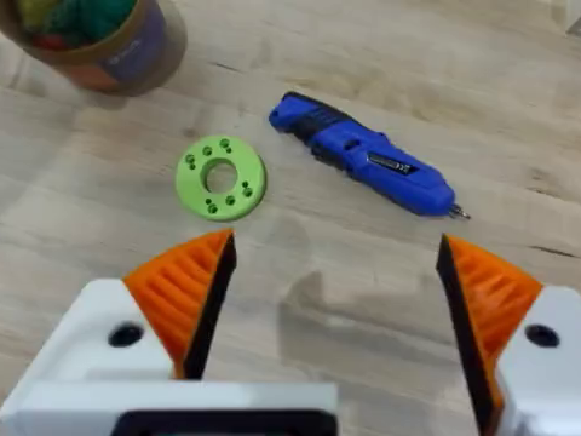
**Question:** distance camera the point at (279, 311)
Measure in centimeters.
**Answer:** 38.5

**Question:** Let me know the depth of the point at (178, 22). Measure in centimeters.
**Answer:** 44.3

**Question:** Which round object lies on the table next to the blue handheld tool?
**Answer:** A flat green ring with small holes lies next to the blue tool.

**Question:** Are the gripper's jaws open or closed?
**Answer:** The gripper's jaws are open.

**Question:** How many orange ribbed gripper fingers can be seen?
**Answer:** Two orange ribbed gripper fingers can be seen.

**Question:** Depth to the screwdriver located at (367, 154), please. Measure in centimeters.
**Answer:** 36.4

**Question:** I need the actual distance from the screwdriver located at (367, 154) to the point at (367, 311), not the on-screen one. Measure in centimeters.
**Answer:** 13.5

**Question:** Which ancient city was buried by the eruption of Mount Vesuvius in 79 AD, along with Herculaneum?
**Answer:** Pompeii

